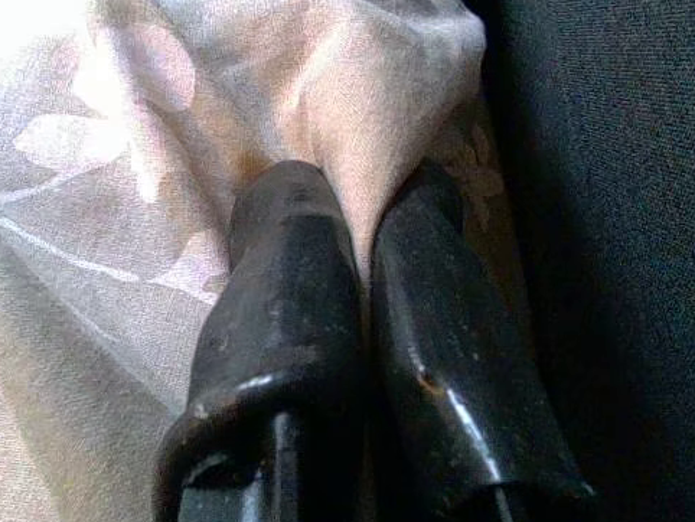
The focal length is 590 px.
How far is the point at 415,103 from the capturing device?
8.9 centimetres

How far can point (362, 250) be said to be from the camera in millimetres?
72

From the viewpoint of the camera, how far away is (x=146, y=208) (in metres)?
0.09

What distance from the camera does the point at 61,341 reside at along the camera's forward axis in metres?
0.08

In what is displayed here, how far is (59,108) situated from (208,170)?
0.03m

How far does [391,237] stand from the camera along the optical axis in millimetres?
68

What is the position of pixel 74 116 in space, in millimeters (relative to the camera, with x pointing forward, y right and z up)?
(98, -47, 25)

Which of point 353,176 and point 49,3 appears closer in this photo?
point 353,176

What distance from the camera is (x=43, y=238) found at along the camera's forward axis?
0.286 ft

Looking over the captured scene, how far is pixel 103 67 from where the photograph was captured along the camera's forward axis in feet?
0.33

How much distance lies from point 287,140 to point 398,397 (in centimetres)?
5.2

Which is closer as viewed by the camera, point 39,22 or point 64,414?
point 64,414

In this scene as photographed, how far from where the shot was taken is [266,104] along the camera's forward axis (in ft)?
0.33

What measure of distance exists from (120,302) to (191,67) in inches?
1.79

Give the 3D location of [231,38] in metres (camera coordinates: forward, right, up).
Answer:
(0.107, -0.022, 0.042)

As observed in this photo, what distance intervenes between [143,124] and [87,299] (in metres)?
0.03

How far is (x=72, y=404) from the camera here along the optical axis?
7.1cm

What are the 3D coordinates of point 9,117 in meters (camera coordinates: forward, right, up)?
(0.096, -0.058, 0.025)

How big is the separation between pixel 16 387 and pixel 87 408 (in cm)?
1.0

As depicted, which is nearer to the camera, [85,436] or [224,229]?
[85,436]
